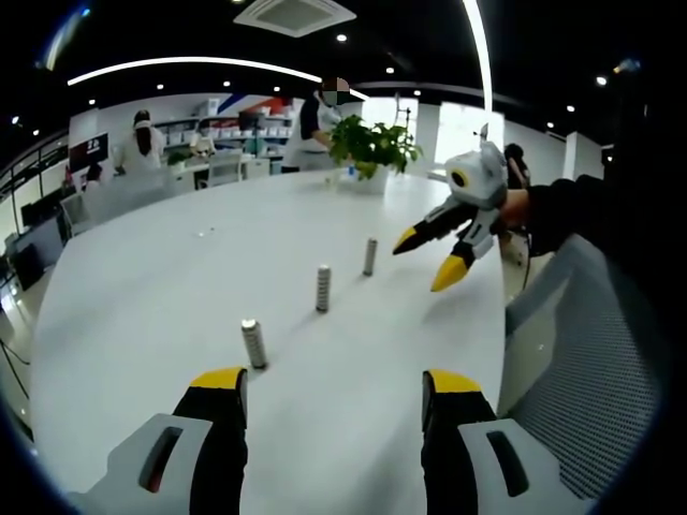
How far back is point [417, 201] relative to point [496, 296], as seen by the camera in m? Leave out the unit.
Answer: 0.56
Work out how far point [402, 377] is from the camera's viewpoint. [m] Leave out the unit.
Answer: 0.19
Of point [493, 356] and point [231, 308], which one is farther from the camera?
Answer: point [231, 308]
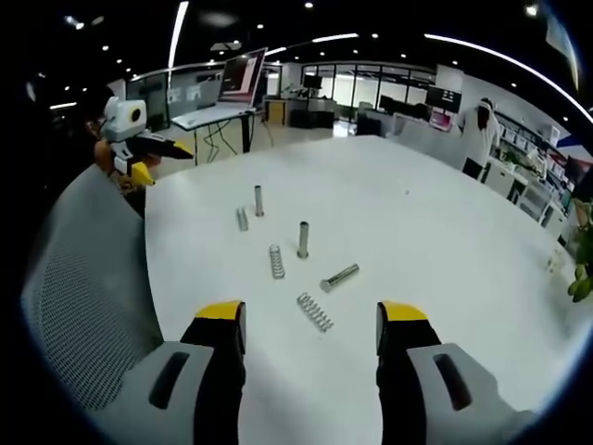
How far back is point [260, 59] relative to point [445, 221], as seen by the camera in m? Leave out the unit.
Answer: 0.12
Work out how far point [439, 122] is from the camera's viewpoint. [m] Leave out the unit.
Answer: 2.38
Of point [293, 71] and point [310, 356], which one is farther from the camera?
Answer: point [293, 71]
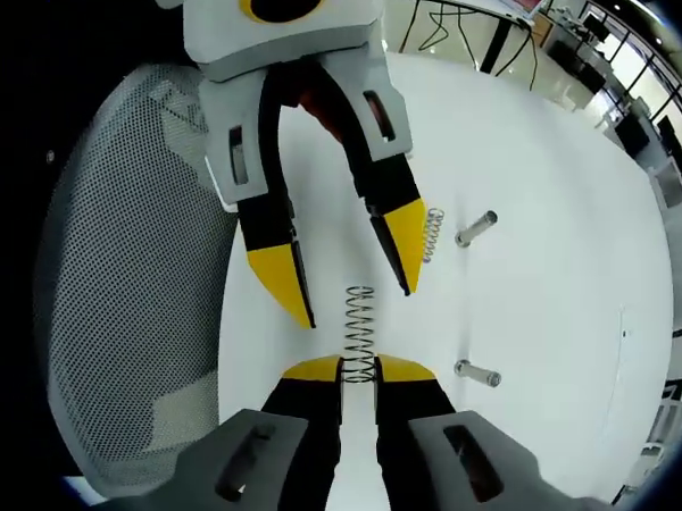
How far back is point [481, 132] relative to point [490, 323], as seen by the camera in m? Leave out the unit.
Answer: 0.06
Work out how far point [418, 380] is from the camera's viewpoint. [m] Leave out the unit.
Answer: 0.08
Of point [369, 91] and point [198, 260], which one is farther from the camera?
Answer: point [198, 260]
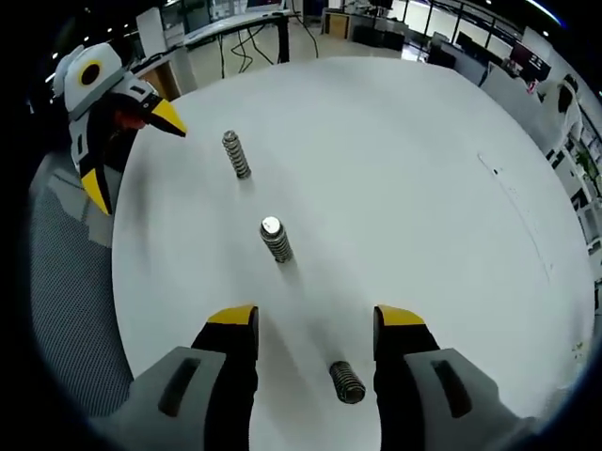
Work out how far point [436, 339] is from the camera's viewpoint. [m] Leave out the unit.
Answer: 0.13
